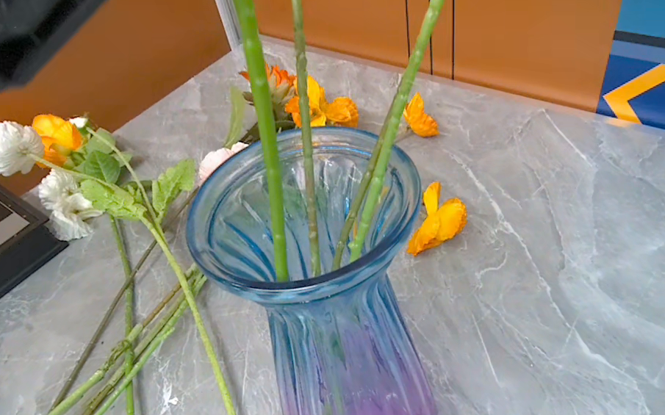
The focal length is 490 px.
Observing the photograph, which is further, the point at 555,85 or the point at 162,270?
the point at 555,85

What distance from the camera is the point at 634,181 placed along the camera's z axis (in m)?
0.50

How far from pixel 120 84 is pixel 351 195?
67.8 cm

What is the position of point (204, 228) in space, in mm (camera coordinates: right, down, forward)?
(-54, 9, 220)

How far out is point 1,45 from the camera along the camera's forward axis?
4.95 inches

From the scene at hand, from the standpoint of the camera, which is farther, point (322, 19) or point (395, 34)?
point (322, 19)

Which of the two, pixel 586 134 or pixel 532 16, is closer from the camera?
pixel 586 134

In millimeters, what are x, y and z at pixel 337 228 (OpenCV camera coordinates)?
(4, 11, 253)

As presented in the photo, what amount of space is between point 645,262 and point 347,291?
0.36 m

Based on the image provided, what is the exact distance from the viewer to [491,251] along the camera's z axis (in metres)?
0.46

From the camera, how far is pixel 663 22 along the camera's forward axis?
0.52 m

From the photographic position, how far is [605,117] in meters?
0.59

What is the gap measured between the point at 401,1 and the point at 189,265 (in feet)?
1.48

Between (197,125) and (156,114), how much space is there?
7.9 cm

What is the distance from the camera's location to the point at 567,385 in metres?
0.35

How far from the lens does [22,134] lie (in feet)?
2.07

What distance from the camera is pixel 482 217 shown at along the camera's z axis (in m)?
0.50
